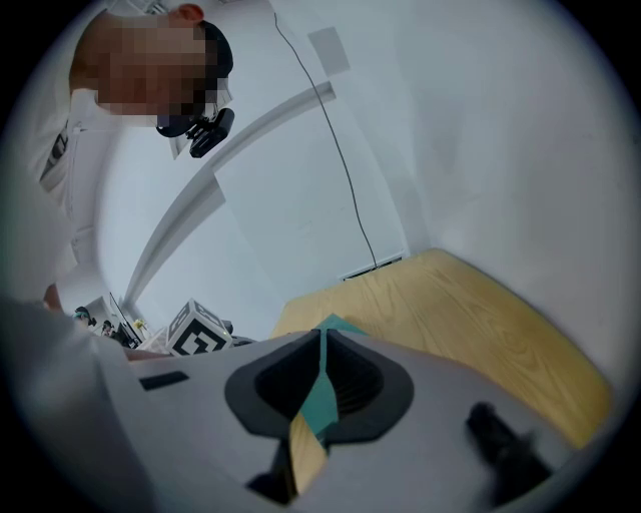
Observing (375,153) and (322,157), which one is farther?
(322,157)

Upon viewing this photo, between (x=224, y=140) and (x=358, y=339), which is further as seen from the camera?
(x=224, y=140)

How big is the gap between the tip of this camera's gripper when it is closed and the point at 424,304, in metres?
0.313

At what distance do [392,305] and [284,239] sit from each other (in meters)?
0.526

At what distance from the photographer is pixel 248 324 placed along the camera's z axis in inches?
41.85

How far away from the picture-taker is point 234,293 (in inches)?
38.07

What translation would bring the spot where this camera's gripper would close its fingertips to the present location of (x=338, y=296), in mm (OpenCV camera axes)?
(59, 87, 384)

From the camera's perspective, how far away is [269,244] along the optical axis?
707 mm

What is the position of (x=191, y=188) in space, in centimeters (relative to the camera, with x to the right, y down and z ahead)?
(-73.6, -36.8, 65.8)

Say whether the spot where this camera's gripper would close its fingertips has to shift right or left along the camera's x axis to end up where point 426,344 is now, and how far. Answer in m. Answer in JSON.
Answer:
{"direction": "right", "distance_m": 0.192}

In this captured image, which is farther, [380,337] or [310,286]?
[310,286]

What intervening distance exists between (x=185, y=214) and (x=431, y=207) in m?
1.373

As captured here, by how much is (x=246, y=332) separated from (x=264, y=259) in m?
0.804

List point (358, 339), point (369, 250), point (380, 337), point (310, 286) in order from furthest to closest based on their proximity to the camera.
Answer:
point (310, 286), point (369, 250), point (380, 337), point (358, 339)

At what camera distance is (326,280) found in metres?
0.736

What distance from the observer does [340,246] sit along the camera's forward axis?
0.673m

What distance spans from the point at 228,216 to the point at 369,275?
81.2cm

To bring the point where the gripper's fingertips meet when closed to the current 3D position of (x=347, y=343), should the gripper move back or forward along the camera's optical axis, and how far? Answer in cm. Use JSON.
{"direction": "back", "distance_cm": 2.4}

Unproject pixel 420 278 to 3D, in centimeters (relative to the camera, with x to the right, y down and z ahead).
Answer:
(27.8, 6.8, 38.5)

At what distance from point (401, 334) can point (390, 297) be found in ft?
0.411

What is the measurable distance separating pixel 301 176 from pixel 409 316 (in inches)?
24.14

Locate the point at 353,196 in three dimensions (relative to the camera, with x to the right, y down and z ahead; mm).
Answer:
(123, -230, 581)

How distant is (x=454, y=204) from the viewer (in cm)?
32.5

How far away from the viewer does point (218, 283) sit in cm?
95.9

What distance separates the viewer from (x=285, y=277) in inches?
29.74

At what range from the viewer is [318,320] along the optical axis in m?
0.412

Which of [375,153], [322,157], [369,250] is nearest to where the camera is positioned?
[375,153]
